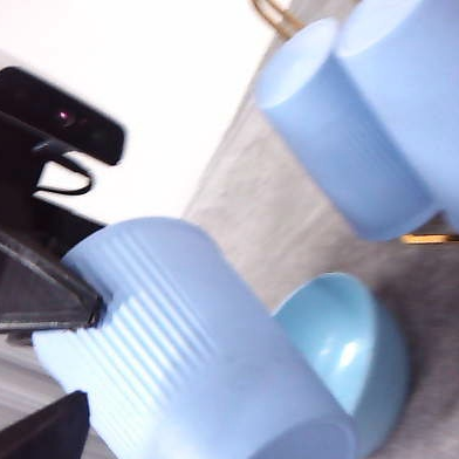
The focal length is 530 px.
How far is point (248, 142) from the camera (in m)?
0.753
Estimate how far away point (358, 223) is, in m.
0.314
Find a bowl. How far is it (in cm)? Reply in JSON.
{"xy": [350, 351], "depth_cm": 34.1}
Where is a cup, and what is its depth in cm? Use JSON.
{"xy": [192, 374], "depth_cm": 16.8}
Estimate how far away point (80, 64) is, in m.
0.774
